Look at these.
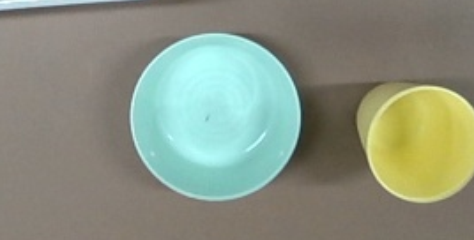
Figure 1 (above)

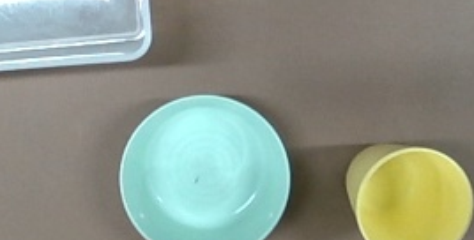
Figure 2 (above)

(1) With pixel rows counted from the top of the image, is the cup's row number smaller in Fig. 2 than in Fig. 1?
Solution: No
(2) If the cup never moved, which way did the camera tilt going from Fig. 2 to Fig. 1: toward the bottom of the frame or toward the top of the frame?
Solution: Toward the bottom of the frame
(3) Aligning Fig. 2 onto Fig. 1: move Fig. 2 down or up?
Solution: Up
